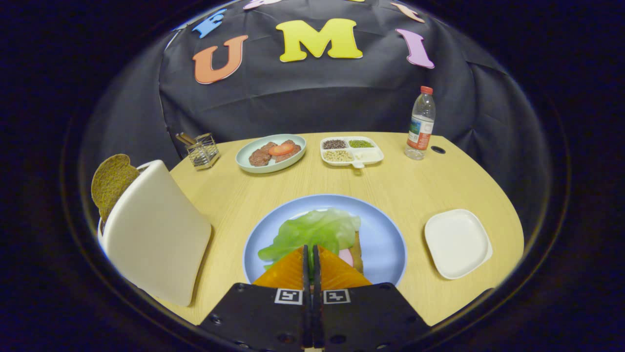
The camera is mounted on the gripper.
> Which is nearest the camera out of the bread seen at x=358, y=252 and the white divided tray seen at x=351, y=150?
The bread.
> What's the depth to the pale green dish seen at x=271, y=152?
417 millimeters.
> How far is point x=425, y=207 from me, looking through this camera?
239 millimeters.
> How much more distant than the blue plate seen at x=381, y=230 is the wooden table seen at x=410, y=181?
111 millimeters.
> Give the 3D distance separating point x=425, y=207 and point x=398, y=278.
175 millimeters.
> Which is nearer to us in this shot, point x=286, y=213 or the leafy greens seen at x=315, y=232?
The leafy greens seen at x=315, y=232.
